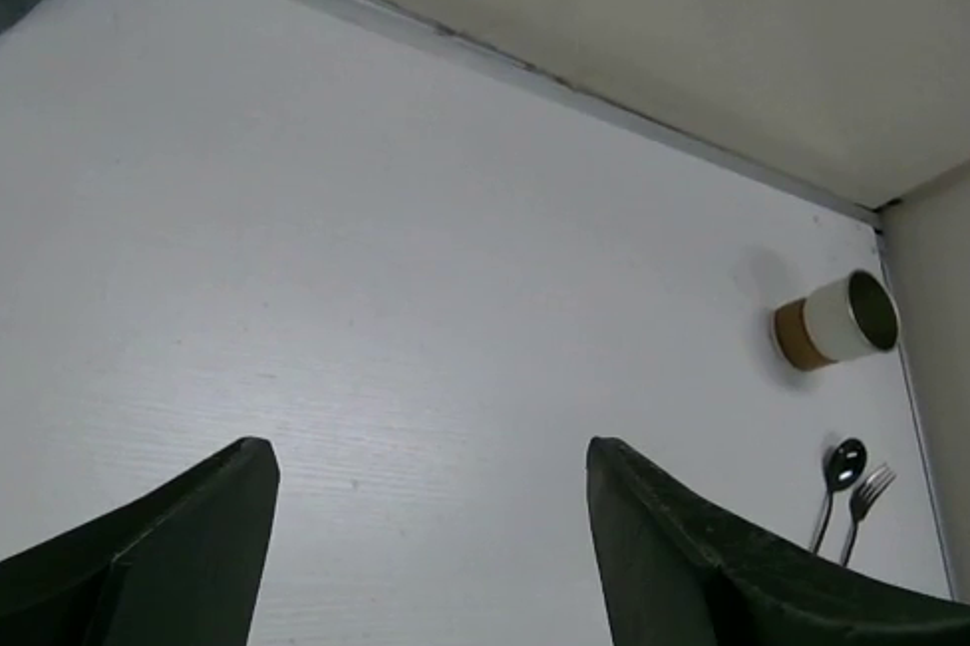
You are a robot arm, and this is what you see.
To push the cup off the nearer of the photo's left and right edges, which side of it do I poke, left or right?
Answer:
left
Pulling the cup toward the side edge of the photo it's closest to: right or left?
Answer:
right
